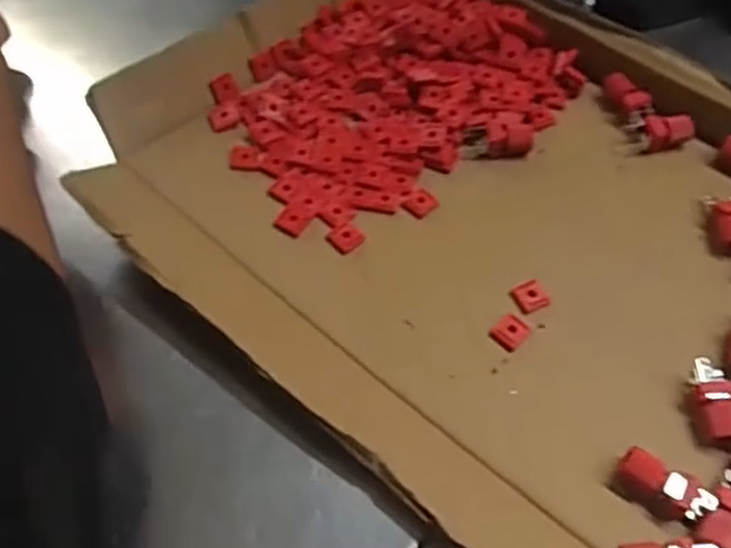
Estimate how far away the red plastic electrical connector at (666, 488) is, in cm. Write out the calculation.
Edges: (621, 457), (714, 511)
Physical span ≈ 4.0 cm
Span in the image = √((714 - 621)² + (511 - 457)²) = 108 px
Focal length ≈ 740 px
Depth = focal length · physical span / span in the image = 740 · 4.0 / 108 = 27.4 cm
